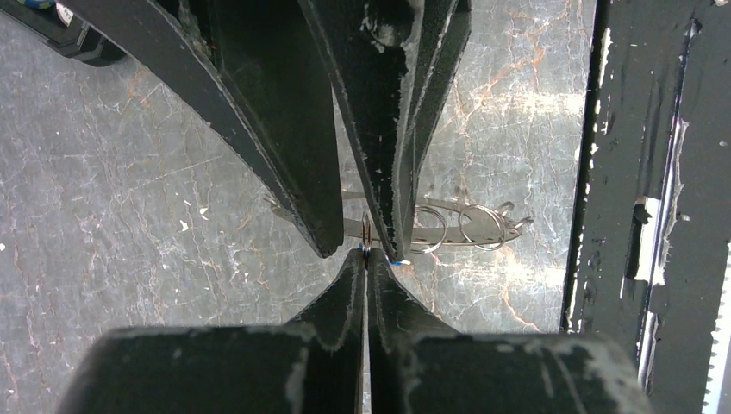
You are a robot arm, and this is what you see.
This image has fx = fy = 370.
**Question:** In terms of distance from the camera, does pixel (365, 87) exceed pixel (627, 115)? (Y/N)
**Answer:** N

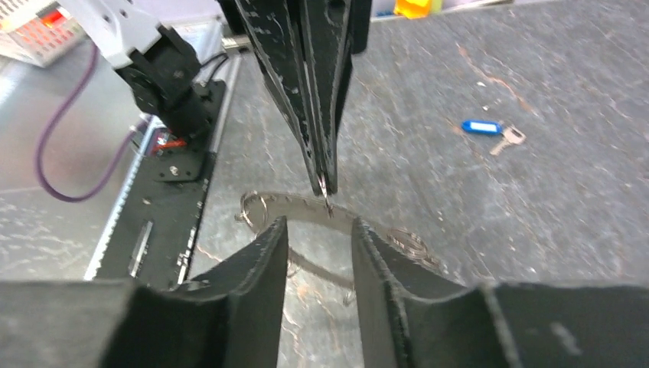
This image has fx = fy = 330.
**Question:** In terms of distance from the camera, does pixel (520, 72) exceed pixel (366, 303)? (Y/N)
**Answer:** Y

